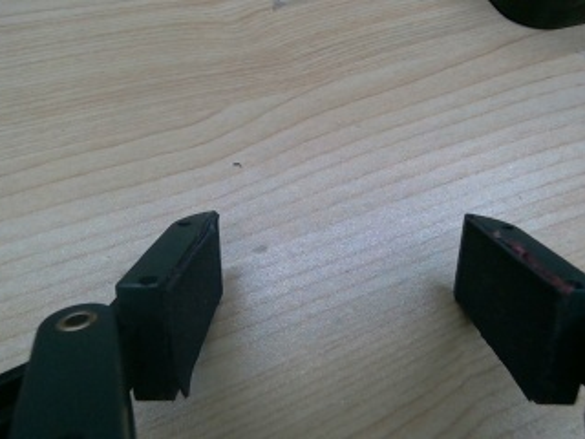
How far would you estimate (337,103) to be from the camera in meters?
0.144

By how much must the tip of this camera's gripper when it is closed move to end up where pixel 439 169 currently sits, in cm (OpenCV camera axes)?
(3.6, -2.4, 1.7)

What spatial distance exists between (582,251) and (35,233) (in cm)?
16.4

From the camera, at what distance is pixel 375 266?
0.114m

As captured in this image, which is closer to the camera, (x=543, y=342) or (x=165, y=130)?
(x=543, y=342)

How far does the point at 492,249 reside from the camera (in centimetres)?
7.9

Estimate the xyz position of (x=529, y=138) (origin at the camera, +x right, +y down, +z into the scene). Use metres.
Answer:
(0.083, -0.028, 0.136)

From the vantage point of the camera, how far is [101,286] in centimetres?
11.2

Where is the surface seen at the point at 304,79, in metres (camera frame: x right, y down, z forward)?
(0.005, -0.053, 0.150)

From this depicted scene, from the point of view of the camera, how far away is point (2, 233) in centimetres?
12.0

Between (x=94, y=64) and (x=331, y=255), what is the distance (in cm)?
12.0

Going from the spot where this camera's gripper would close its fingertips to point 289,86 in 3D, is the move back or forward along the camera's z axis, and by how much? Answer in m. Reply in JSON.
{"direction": "forward", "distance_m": 0.035}

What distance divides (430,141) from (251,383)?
96mm

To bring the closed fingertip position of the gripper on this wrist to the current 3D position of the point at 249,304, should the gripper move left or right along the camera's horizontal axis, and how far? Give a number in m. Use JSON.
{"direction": "left", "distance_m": 0.024}

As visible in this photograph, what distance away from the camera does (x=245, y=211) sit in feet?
0.404

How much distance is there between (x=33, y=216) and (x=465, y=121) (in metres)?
0.146

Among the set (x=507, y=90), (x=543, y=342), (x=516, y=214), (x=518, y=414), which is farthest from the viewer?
(x=507, y=90)

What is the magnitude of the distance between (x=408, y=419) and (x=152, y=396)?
0.204 feet

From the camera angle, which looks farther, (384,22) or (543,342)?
(384,22)

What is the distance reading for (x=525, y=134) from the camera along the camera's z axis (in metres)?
0.136

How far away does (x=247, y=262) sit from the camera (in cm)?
11.5

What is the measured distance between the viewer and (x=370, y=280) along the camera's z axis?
0.112 meters

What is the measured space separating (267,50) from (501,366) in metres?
0.136

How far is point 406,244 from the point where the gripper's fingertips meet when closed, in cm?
2.2

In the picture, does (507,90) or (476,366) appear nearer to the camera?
(476,366)

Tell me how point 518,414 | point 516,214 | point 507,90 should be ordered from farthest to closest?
point 507,90
point 516,214
point 518,414

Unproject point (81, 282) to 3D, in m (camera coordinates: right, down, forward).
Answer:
(-0.059, 0.018, 0.113)
